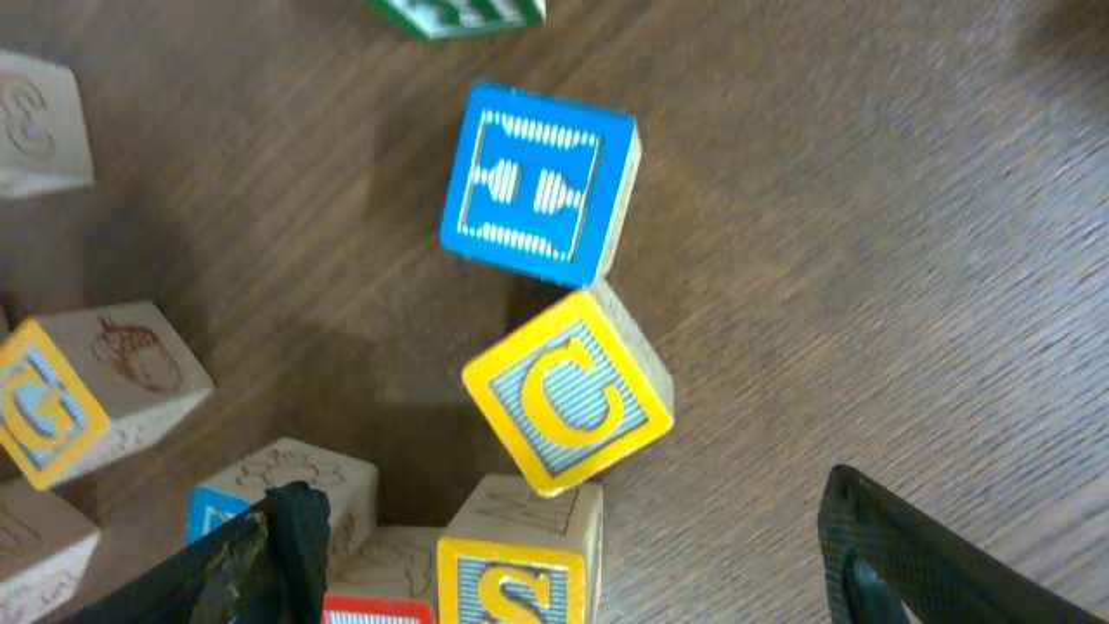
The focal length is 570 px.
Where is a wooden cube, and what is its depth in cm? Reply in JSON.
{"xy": [106, 380], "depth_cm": 13.5}
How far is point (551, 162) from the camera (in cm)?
10.0
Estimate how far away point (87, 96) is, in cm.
15.4
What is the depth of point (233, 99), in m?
0.145
